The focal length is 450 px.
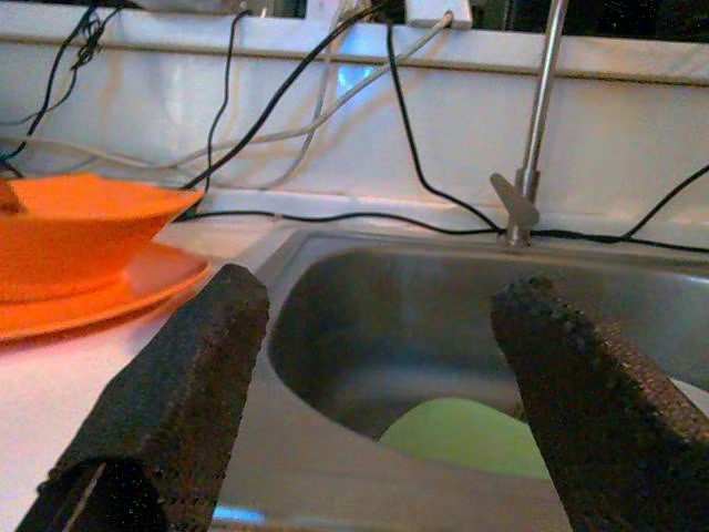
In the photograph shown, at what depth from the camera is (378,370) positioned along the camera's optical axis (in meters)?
0.49

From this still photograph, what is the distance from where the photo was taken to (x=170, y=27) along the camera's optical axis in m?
0.51

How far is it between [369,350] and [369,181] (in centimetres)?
21.3

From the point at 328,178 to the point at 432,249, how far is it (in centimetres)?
16.8

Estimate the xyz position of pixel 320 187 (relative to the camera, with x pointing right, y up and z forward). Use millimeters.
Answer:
(-44, 93, 567)

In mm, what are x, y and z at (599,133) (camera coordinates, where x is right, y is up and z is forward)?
(298, 154, 534)

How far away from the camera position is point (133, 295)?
276mm

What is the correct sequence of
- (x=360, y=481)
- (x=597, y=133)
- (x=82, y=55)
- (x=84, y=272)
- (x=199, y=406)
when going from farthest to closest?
(x=597, y=133) > (x=82, y=55) > (x=84, y=272) > (x=360, y=481) > (x=199, y=406)

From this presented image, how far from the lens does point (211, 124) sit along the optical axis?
54.7cm

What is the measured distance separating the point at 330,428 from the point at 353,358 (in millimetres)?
317

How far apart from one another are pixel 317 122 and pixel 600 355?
478mm

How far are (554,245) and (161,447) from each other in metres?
0.55

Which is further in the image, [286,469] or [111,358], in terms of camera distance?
[111,358]

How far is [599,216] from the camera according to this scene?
56.2 cm

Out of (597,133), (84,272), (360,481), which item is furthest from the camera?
(597,133)

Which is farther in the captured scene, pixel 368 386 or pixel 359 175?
pixel 359 175

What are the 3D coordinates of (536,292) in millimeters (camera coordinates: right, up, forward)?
(37, -6, 89)

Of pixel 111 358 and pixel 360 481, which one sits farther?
pixel 111 358

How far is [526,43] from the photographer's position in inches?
19.03

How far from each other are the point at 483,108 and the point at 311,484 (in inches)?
19.36

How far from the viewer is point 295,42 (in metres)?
0.50

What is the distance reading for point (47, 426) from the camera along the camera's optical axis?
159mm

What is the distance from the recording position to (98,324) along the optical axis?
0.24 m
